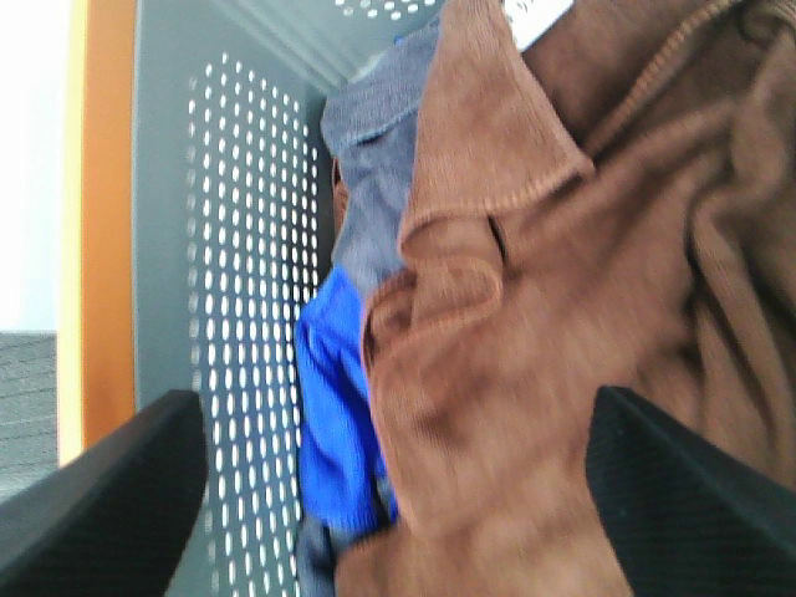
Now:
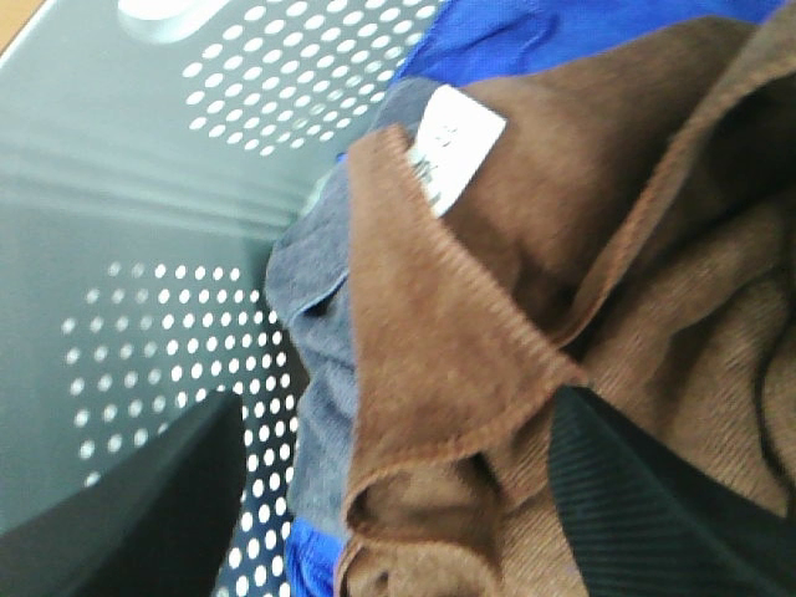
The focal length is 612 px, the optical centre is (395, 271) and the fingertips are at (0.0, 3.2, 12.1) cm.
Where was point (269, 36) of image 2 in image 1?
out of view
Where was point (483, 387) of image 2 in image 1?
[517, 173]
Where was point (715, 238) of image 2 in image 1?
[689, 112]
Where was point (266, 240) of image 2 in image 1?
[321, 92]
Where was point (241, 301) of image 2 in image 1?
[297, 129]
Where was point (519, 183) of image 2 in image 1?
[566, 54]
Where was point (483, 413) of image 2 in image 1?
[514, 187]
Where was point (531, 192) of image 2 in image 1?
[573, 62]
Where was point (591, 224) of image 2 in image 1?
[605, 94]
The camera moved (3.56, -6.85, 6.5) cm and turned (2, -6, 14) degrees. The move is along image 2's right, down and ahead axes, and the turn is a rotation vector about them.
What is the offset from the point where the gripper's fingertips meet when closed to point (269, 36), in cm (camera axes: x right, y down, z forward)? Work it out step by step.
Same point in image 1: out of view, so can't triangulate
Depth by eye ≈ 22.2 cm
Right of the camera = (x − centre x) × depth / focal length = (269 − 395) × 22.2 / 612 = -4.6 cm
Down from the camera = (y − centre y) × depth / focal length = (36 − 271) × 22.2 / 612 = -8.5 cm
From the fingertips = (right, down, depth) − fingertips = (-4.6, -8.5, 22.2) − (0.0, 3.2, 12.1) = (-4.6, -11.7, 10.1) cm
Would the fingertips close on that exact spot? no
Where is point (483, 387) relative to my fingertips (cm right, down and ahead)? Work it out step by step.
Same point in image 1: (517, 173)
Lens distortion: small
With the camera's turn undone = (517, 173) rotated by (-2, 6, -14) degrees = (558, 158)
Parallax in y = 158 − 387 = -229 px
Pixels from centre = 158 − 271 = -113 px
Depth = (focal length × move down − pixels from centre × move ahead) / parallax = (612 × (-6.85) − (-113) × 6.5) / (-229) = (-4192.2 − (-734.5)) / (-229) = -3457.7 / (-229) = 15.1 cm
Right of the camera = (x − centre x) × depth / focal length = (483 − 395) × 15.1 / 612 = 2.2 cm
Down from the camera = (y − centre y) × depth / focal length = (387 − 271) × 15.1 / 612 = 2.9 cm
From the fingertips = (right, down, depth) − fingertips = (2.2, 2.9, 15.1) − (0.0, 3.2, 12.1) = (2.2, -0.3, 3.0) cm
Would the fingertips close on that exact spot? no
